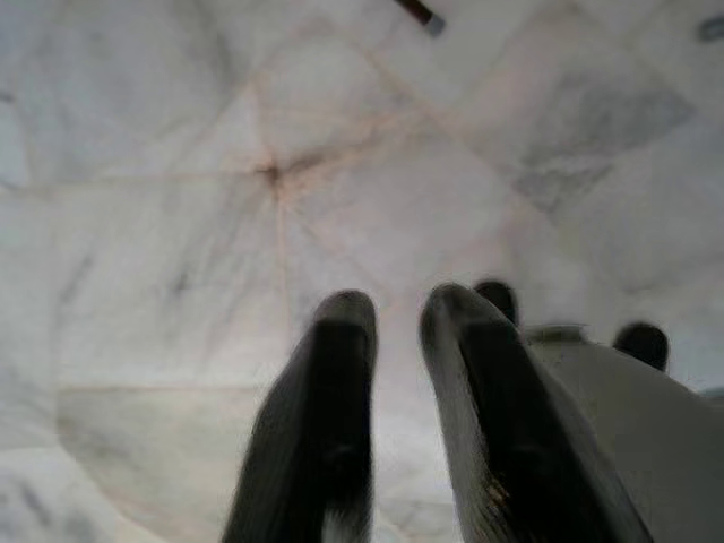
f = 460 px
| distance from camera to point column 615, row 103 | 62.6 cm. |
| camera depth of point column 174, row 209 | 69.8 cm. |
| point column 536, row 183 to point column 174, row 209 straight line | 52.8 cm. |
| point column 444, row 180 camera range | 64.9 cm. |
| Euclidean point column 160, row 223–point column 190, row 257 | 7.3 cm. |
| point column 536, row 183 observed depth | 63.6 cm. |
